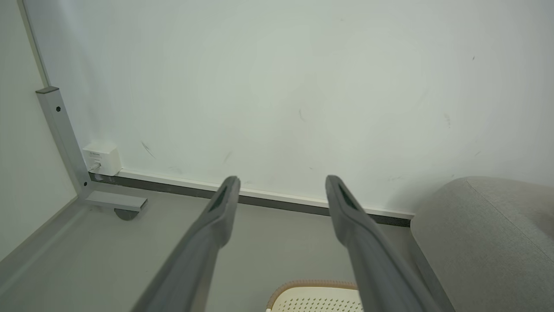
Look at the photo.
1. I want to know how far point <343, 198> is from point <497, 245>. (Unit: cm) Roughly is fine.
55 centimeters
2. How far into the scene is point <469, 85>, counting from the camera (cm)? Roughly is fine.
55 centimeters
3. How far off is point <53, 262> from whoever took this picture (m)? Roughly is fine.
0.50 meters
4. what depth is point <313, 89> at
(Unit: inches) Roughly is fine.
22 inches
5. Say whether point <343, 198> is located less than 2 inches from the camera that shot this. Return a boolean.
false
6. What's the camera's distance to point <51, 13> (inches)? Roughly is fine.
19 inches
